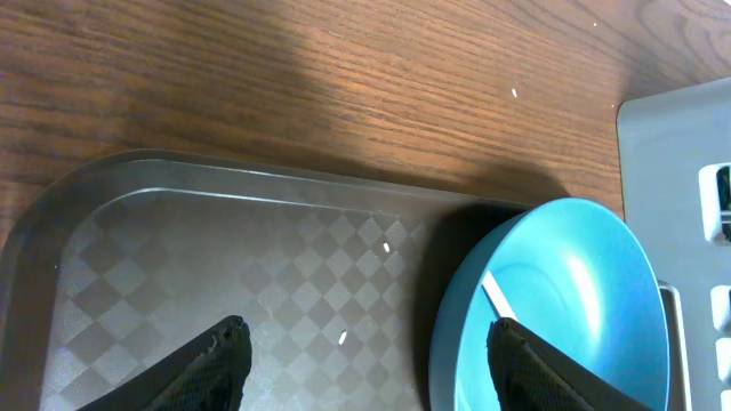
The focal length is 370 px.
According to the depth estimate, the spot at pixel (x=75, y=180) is 14 cm from the camera.
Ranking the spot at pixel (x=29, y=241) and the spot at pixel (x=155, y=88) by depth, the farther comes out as the spot at pixel (x=155, y=88).
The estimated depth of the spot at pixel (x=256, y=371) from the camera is 18 cm.
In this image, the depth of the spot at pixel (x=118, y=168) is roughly 15 cm.
